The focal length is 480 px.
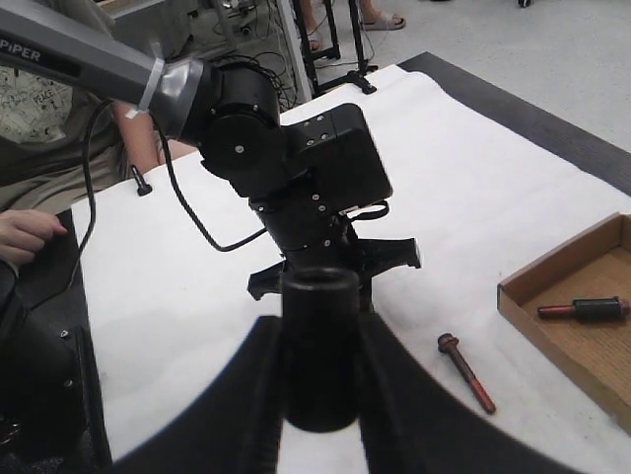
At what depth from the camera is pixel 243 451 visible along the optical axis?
0.064 metres

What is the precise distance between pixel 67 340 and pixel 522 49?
2.314 metres

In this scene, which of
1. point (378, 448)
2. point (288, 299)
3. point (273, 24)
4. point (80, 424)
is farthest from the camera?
point (273, 24)

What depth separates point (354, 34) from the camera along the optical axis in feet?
7.396

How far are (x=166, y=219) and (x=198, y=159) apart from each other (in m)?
0.139

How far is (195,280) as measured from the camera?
1.943 feet

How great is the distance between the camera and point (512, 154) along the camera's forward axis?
2.079ft

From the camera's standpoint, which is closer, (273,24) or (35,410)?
(35,410)

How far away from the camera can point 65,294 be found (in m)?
0.624

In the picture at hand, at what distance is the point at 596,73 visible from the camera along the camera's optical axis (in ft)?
6.598

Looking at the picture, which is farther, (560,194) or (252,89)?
(560,194)

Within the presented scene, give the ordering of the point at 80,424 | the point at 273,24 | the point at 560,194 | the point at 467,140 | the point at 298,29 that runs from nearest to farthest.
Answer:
the point at 80,424, the point at 560,194, the point at 467,140, the point at 298,29, the point at 273,24

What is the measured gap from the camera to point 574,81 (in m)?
2.004

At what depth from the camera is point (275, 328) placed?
10.6 cm

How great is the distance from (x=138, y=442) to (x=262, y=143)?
316 mm

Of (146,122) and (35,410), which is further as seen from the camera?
(146,122)

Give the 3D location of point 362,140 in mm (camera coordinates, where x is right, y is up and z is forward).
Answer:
(33, 53, 342)

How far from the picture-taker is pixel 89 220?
73.4 cm

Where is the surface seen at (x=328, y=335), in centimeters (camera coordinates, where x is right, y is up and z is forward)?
(0.3, -2.7, 10.8)

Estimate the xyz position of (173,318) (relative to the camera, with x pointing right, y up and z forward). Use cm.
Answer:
(-16.5, -11.8, 55.7)

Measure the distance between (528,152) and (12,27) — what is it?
0.572m

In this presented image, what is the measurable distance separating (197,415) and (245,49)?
10.080 ft

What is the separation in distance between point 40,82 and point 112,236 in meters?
0.514
